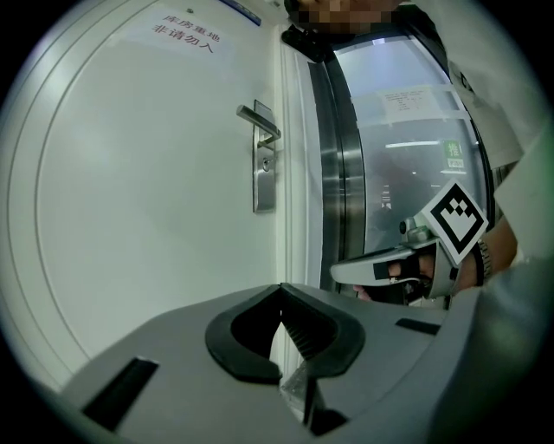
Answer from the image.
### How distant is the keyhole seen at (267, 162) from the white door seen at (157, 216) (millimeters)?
They're about 272mm apart.

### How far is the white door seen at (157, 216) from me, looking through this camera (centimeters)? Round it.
Around 16cm.

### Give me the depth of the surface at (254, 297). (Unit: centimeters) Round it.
Looks like 8cm.

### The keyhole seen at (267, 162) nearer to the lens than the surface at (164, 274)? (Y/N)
N

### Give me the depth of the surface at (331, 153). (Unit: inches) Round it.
It's 22in away.

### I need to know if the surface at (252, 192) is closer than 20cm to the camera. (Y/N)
N

